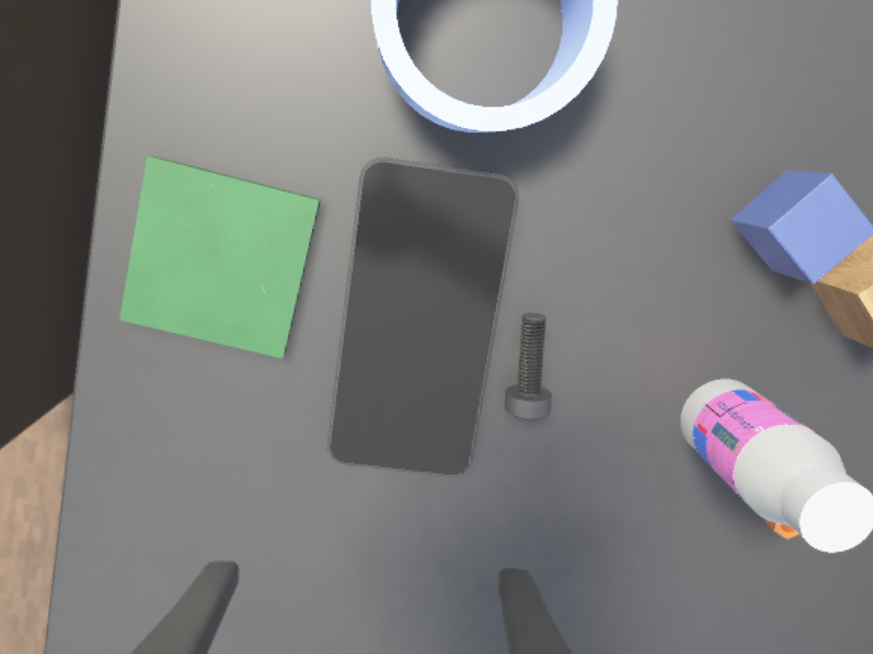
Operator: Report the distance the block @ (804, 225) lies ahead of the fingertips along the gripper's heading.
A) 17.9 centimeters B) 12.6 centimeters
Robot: A) 17.9 centimeters
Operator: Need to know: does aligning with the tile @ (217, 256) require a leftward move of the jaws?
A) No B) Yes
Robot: B) Yes
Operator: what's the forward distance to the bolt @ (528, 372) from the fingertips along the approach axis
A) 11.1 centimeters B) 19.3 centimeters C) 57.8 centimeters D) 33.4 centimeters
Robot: B) 19.3 centimeters
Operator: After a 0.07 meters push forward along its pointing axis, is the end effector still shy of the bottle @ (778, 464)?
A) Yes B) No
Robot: A) Yes
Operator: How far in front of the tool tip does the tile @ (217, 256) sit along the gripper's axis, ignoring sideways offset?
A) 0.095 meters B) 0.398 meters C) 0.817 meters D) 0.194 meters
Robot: D) 0.194 meters
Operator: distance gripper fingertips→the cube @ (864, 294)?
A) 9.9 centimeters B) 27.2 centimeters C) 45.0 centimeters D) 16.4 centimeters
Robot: B) 27.2 centimeters
